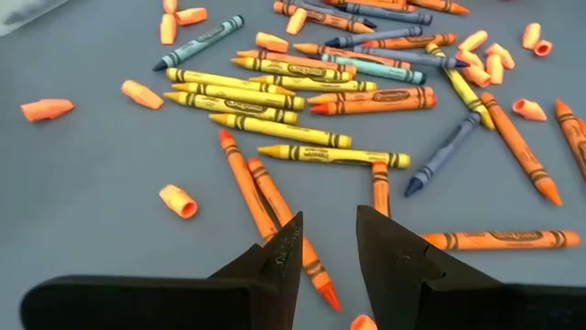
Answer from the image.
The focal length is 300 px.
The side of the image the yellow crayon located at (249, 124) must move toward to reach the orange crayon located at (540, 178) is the right.
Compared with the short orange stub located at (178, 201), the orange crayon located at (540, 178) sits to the right in the photo.
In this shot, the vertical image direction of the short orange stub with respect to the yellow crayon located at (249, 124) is down.
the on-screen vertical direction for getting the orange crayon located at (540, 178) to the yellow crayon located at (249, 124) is up
